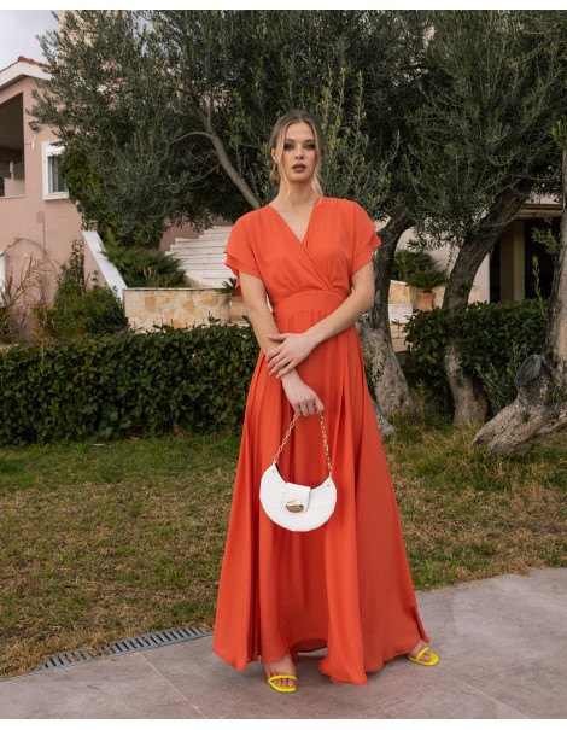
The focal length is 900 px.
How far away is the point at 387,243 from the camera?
8531mm

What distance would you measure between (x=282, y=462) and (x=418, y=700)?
3.25 ft

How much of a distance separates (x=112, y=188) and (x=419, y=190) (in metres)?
3.21

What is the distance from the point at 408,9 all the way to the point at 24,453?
5411 millimetres

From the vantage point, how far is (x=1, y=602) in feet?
14.8

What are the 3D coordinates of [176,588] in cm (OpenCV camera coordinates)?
(-56, 117, 471)

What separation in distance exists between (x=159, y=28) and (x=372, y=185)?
92.2 inches

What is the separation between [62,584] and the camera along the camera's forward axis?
4.77 metres

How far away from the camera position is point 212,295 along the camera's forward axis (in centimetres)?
1405

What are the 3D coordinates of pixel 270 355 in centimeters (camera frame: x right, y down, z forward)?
(-5, -4, 333)

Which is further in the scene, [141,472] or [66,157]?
[66,157]

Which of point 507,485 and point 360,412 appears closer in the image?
point 360,412

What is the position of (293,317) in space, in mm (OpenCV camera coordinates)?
(39, -180, 3428)

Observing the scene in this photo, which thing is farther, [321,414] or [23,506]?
[23,506]

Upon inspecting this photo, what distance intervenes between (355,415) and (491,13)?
521cm

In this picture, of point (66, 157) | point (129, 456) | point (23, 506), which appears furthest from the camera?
point (66, 157)

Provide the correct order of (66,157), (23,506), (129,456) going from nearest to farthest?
(23,506) < (129,456) < (66,157)

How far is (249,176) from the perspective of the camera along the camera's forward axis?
29.5ft

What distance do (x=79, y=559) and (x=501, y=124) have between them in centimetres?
472

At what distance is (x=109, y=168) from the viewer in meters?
8.21

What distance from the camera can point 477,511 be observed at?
6059 mm

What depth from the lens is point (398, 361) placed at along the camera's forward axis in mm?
9469

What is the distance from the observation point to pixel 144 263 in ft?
48.4
